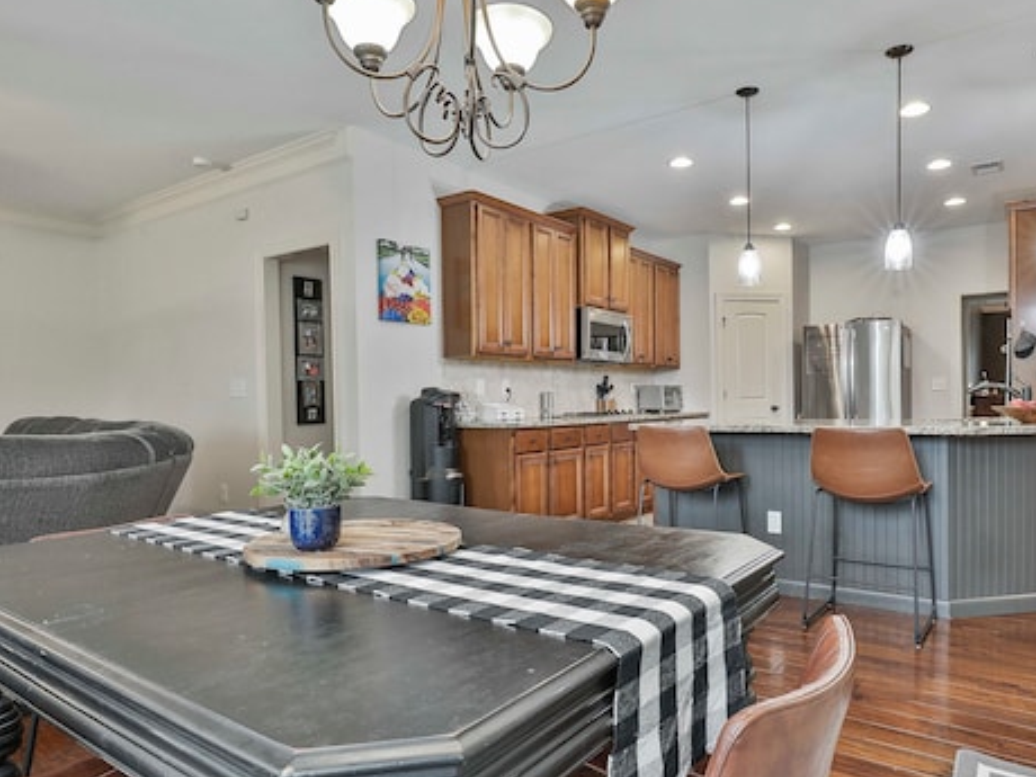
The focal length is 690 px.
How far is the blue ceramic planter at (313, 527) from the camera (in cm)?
132.8
